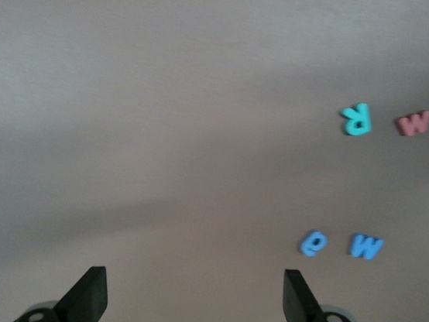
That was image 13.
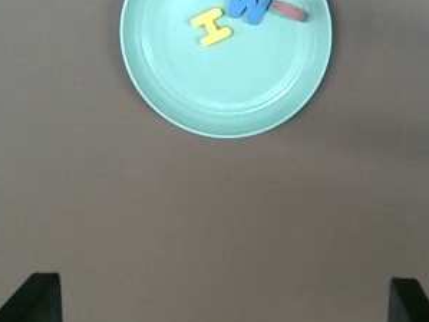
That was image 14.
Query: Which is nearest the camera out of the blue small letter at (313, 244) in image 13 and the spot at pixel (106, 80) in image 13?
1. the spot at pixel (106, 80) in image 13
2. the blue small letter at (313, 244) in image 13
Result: 1
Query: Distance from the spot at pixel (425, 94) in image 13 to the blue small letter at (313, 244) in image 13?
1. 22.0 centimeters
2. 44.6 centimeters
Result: 1
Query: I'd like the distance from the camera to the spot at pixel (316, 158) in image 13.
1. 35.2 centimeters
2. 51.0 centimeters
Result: 1
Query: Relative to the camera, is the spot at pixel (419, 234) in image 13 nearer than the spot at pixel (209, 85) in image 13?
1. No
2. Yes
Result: 1
